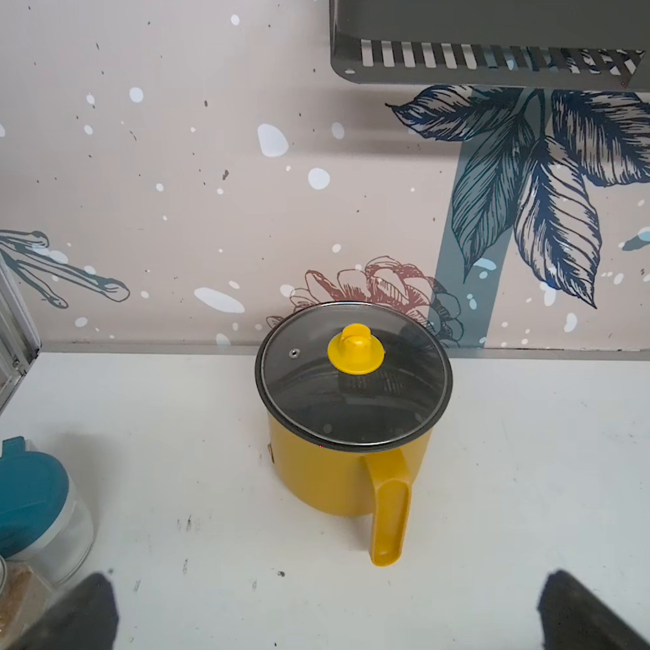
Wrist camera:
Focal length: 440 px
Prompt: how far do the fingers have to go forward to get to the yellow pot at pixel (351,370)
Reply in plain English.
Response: 10.0 in more.

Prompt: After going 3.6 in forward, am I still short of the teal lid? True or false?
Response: true

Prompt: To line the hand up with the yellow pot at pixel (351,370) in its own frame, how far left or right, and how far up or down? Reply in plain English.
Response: It's 0.9 in to the right and 3.7 in down.

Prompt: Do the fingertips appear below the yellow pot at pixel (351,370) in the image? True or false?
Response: True.

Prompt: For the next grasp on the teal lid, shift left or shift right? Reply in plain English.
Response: I'm going with left.

